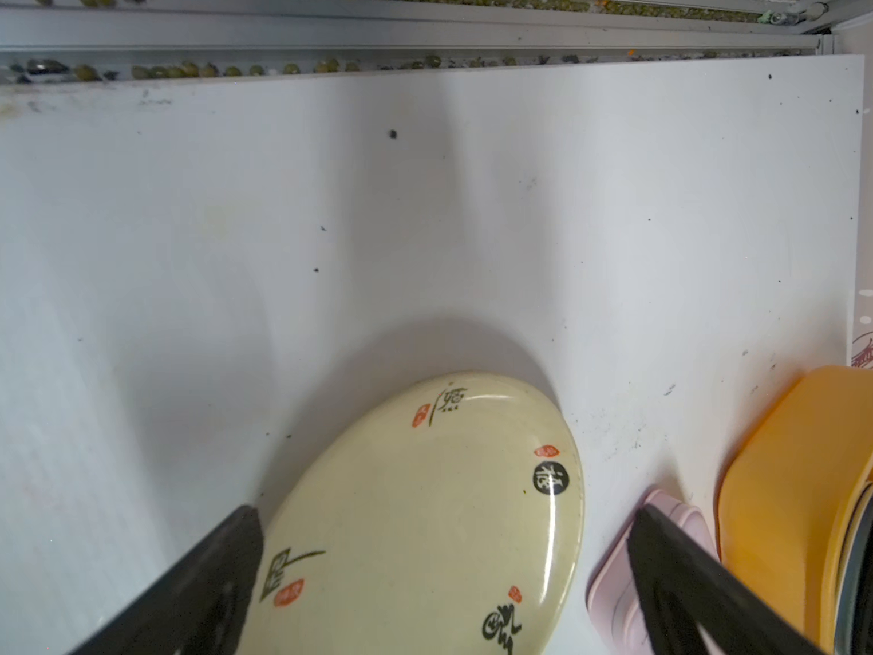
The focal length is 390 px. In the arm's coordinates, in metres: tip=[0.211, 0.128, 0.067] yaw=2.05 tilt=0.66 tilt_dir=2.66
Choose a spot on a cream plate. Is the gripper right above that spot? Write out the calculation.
Cream plate: at (424, 534)
Where the gripper would land: (366, 448)
Error right in the image ~ 0.028 m
Error up in the image ~ -0.044 m
Image right, in the arm's axes = (cos(yaw), sin(yaw)) = (cos(2.05), sin(2.05)) = (-0.461, 0.887)
Image up, in the arm's axes = (-sin(yaw), cos(yaw)) = (-0.887, -0.461)
Move = error right * image right + error up * image up = 0.028 * (-0.461, 0.887) + (-0.044) * (-0.887, -0.461) = (0.026, 0.045) m
Target = tip + move = (0.211, 0.128) + (0.026, 0.045) = (0.237, 0.173) m
Length of the move = sqrt(0.026**2 + 0.045**2) = 0.052 m
Lined up (within 0.02 m)? 0.052 >= 0.02, so no
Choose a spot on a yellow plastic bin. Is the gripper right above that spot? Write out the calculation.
Yellow plastic bin: at (840, 436)
Where the gripper would land: (366, 448)
Error right in the image ~ 0.333 m
Error up in the image ~ -0.055 m, after correcting for the viewing angle (in raw pixels, the point is above the landing spot)
Image right, in the arm's axes = (cos(yaw), sin(yaw)) = (cos(2.05), sin(2.05)) = (-0.461, 0.887)
Image up, in the arm's axes = (-sin(yaw), cos(yaw)) = (-0.887, -0.461)
Move = error right * image right + error up * image up = 0.333 * (-0.461, 0.887) + (-0.055) * (-0.887, -0.461) = (-0.105, 0.321) m
Target = tip + move = (0.211, 0.128) + (-0.105, 0.321) = (0.106, 0.449) m
Length of the move = sqrt((-0.105)**2 + 0.321**2) = 0.338 m
Lined up (within 0.02 m)? 0.338 >= 0.02, so no
